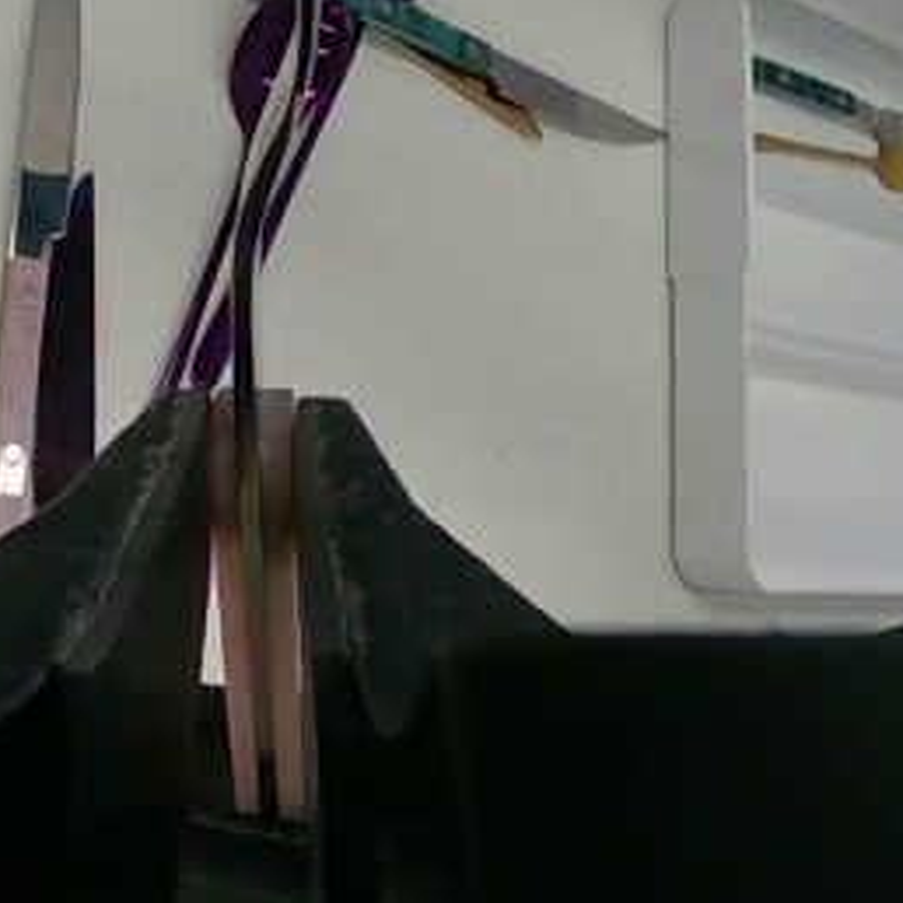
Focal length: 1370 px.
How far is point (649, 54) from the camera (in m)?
0.603
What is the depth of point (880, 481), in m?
0.665
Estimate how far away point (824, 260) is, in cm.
66.0
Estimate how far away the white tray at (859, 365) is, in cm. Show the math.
True size ≈ 27.2 cm
Edge pixels: (858, 27), (865, 598)
Size in pixels = √((865 - 858)² + (598 - 27)²) = 571 px
Depth = focal length × true size / size in pixels = 1370 × 27.2 / 571 = 65.3 cm
